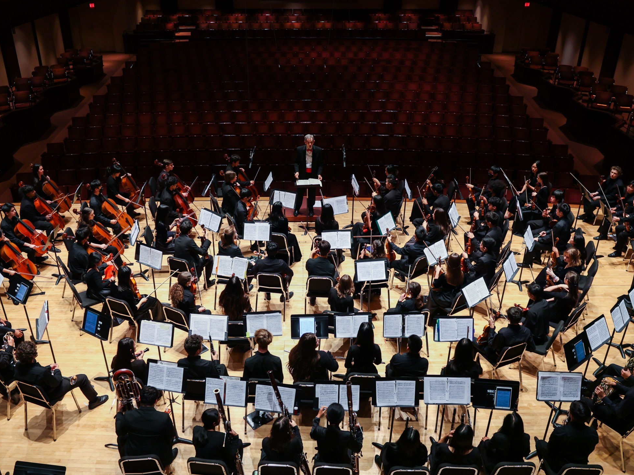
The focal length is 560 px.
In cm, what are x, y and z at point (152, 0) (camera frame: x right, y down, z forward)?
(-720, -1041, 2434)

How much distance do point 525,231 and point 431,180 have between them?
173 centimetres

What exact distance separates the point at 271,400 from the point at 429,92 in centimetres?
1049

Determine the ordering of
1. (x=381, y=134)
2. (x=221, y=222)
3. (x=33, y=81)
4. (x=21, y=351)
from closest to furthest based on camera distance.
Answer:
(x=21, y=351)
(x=221, y=222)
(x=381, y=134)
(x=33, y=81)

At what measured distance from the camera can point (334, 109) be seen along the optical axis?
13189 millimetres

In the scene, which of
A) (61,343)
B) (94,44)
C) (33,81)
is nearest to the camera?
(61,343)

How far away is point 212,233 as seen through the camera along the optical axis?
1013 cm

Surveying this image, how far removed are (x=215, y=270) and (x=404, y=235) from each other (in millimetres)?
3737

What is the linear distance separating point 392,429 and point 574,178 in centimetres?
650

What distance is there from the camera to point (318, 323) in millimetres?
6153

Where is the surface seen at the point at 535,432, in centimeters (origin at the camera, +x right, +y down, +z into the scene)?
(233, 208, 611)

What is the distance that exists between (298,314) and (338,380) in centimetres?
208

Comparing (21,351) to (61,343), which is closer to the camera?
(21,351)

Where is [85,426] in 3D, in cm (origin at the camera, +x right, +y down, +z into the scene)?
(-253, 207, 606)

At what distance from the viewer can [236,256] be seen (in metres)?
7.56

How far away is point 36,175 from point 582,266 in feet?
30.0

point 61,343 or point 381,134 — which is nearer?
point 61,343

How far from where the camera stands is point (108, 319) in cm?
625

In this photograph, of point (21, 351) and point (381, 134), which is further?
point (381, 134)

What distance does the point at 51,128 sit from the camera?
1555 cm

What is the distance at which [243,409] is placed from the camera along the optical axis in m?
6.36

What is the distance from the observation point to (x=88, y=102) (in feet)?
57.2

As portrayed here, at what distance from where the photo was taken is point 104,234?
28.7 ft
